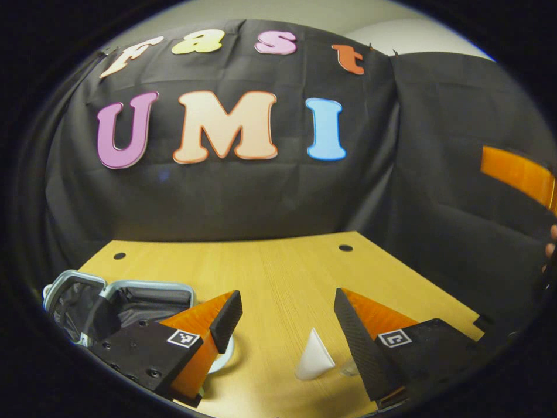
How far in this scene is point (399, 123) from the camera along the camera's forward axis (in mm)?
701

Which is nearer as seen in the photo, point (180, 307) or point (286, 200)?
point (180, 307)

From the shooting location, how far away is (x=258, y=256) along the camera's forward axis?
57.1 cm

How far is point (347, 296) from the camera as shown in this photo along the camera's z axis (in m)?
0.116

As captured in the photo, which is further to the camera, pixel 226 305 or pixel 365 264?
pixel 365 264

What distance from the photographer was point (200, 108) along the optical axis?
0.495 m

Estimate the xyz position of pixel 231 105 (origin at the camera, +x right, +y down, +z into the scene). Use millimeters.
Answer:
(-164, -391, 526)

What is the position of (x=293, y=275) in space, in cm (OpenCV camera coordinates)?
(3.7, 20.2, 47.0)

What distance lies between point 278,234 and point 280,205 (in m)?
0.130

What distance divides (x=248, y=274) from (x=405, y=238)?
29.31 inches

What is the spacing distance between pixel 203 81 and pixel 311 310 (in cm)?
82.3

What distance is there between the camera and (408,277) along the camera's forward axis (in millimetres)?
412

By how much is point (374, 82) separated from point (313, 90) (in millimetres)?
364

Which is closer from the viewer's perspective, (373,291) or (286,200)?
(373,291)

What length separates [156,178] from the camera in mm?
535

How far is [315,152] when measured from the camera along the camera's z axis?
2.159ft

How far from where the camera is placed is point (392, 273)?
44.0 centimetres

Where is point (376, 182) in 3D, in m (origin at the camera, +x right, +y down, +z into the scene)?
(0.432, -0.136, 0.745)

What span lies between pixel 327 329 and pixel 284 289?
15.9 cm

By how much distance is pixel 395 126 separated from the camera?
698 millimetres

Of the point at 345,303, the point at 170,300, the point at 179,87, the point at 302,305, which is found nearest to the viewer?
the point at 345,303

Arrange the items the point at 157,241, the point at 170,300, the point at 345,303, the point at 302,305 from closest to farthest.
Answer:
the point at 345,303 < the point at 170,300 < the point at 302,305 < the point at 157,241

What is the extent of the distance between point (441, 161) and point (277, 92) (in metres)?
0.720
